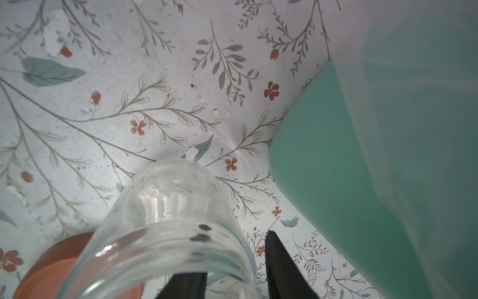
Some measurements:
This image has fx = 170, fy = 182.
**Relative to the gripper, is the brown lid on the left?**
Yes.

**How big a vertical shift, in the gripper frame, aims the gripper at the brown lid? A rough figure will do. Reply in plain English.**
About 49 mm down.

